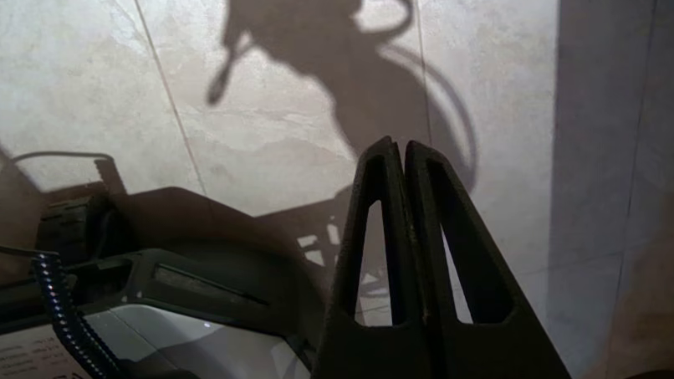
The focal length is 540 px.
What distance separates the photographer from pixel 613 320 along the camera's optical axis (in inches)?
36.89

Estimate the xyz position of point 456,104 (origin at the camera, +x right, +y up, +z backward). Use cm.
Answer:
(15.5, 10.9, -68.6)

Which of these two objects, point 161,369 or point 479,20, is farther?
point 479,20

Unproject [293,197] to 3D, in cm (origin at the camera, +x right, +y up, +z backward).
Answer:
(-5.8, -1.1, -72.9)

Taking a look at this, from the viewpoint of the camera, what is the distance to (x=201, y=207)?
0.72 m

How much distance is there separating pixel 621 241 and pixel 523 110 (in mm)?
317

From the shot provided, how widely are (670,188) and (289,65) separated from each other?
0.61 m

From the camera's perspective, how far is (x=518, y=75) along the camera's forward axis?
67.6 cm

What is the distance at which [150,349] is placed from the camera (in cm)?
50.2

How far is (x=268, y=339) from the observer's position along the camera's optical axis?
530 mm

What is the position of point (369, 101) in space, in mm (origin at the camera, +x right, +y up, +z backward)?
(40, 110, -671)

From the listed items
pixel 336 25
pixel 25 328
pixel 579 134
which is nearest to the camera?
pixel 25 328

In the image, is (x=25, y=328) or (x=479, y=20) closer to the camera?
(x=25, y=328)

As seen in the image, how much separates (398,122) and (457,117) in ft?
0.26

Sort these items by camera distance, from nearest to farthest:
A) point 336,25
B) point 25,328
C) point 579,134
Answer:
point 25,328
point 336,25
point 579,134

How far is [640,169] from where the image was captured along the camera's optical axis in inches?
30.48

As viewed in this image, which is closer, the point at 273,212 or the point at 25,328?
the point at 25,328

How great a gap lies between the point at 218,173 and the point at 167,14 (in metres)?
0.20

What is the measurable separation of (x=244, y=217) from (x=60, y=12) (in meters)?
0.32

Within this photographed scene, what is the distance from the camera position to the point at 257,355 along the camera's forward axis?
20.92 inches

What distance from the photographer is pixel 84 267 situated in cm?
53.5

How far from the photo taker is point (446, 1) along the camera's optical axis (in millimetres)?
617

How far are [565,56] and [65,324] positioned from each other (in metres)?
0.63
